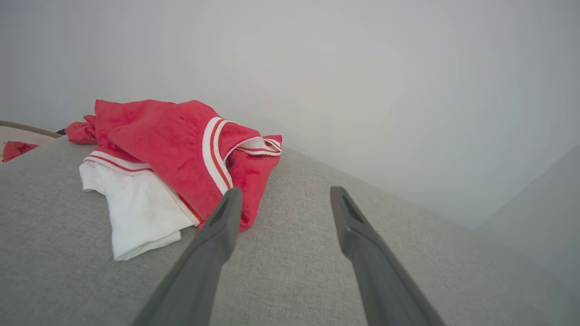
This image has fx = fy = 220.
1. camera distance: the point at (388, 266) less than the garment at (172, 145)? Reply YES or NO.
YES
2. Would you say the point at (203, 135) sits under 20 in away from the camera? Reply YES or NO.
YES
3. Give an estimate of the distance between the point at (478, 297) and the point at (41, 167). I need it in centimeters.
54.9 cm
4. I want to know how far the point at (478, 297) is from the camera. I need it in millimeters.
281 mm
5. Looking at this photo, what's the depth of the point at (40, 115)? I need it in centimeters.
62.2 cm
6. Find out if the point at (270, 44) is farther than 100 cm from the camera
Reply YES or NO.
NO
